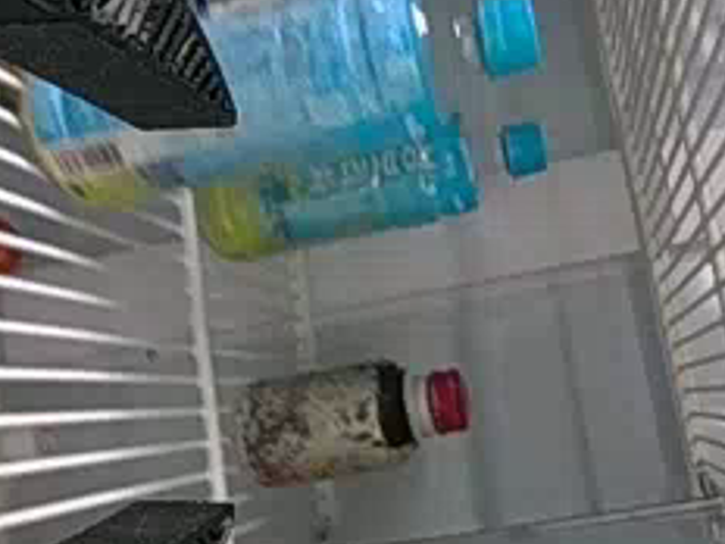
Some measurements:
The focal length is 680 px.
Input: Can you tell how far the spot at (x=48, y=117) is from the camera? No need to be exact. Use a full sentence.
Output: The range from the camera to the spot at (x=48, y=117) is 29cm.
Input: Estimate the distance from the camera to the dark-bodied red-capped bottle seen at (x=332, y=420). No need to be exact. Use a full sentence.
Output: The range from the camera to the dark-bodied red-capped bottle seen at (x=332, y=420) is 38cm.
Input: What distance separates the spot at (x=489, y=398) from the camera? No need to be exact. Use a full sentence.
Output: Relative to the camera, the spot at (x=489, y=398) sits at a depth of 53cm.
Input: Of the spot at (x=314, y=320) and the spot at (x=67, y=508), which has the smaller depth? Use a full sentence.
Output: Between the spot at (x=314, y=320) and the spot at (x=67, y=508), the one closer to the camera is the spot at (x=67, y=508).
Input: Let me know the depth of the spot at (x=223, y=229). No need to be exact. Use a full sentence.
Output: The depth of the spot at (x=223, y=229) is 41cm.
Input: Is the spot at (x=179, y=39) at a shallower depth than the spot at (x=423, y=242)?
Output: yes
Input: how far away is the dark-bodied red-capped bottle seen at (x=332, y=420) from the spot at (x=179, y=39)
No need to be exact. Use a full sentence.
Output: The dark-bodied red-capped bottle seen at (x=332, y=420) lies at a distance from the spot at (x=179, y=39) of about 26cm.
